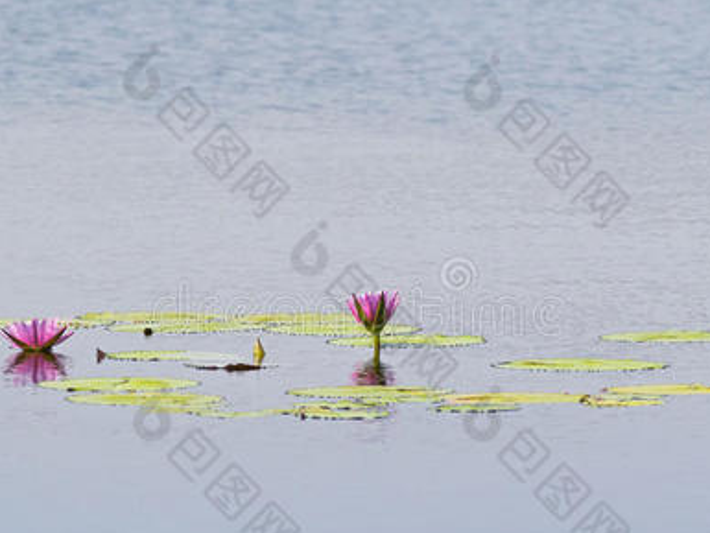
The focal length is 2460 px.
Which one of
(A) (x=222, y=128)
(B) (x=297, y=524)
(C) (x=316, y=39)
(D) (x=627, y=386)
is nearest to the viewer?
(B) (x=297, y=524)

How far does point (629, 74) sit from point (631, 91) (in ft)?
7.96

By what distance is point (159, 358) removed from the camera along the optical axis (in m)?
14.4

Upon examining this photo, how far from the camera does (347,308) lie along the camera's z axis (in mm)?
16264

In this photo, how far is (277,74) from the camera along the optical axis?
35.7m

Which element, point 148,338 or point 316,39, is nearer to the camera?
point 148,338

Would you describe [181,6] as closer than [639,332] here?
No

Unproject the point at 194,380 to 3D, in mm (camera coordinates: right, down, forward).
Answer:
(-895, 637, 13710)

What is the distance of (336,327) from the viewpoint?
50.6 ft

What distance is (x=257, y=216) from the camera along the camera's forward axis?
69.5ft

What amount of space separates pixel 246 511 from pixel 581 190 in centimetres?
1227

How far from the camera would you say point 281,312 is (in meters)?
16.1

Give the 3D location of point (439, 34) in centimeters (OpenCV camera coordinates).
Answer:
(147, -402, 4261)

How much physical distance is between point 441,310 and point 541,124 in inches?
533

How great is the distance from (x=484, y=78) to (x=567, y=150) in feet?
28.5

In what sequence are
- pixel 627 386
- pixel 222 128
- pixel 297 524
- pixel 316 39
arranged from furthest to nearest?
pixel 316 39, pixel 222 128, pixel 627 386, pixel 297 524

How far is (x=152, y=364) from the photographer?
1443 cm

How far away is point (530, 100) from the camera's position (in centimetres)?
3245

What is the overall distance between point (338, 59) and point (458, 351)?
23672 mm

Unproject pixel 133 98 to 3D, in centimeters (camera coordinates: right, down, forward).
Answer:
(-294, -223, 3270)

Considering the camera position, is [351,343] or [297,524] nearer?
[297,524]

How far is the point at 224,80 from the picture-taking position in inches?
1383

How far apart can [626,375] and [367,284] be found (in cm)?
384
